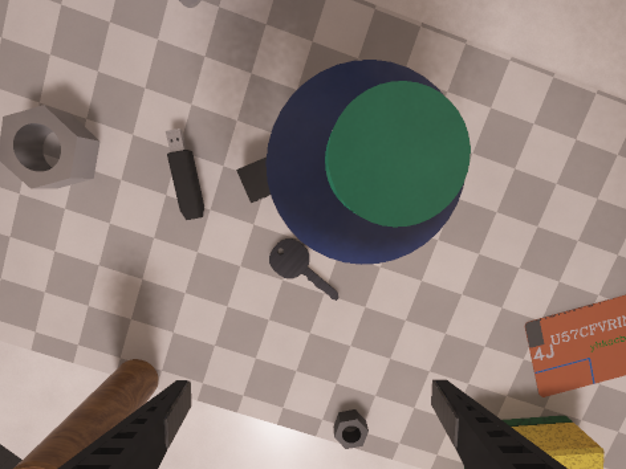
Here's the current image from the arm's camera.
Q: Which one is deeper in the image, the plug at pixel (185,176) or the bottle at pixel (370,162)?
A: plug
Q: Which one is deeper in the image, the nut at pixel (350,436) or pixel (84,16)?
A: nut at pixel (350,436)
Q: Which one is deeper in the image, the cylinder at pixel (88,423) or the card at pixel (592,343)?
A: card
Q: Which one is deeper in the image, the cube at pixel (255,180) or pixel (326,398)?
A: pixel (326,398)
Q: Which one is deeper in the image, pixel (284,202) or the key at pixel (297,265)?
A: key at pixel (297,265)
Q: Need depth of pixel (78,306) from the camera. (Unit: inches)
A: 8.4
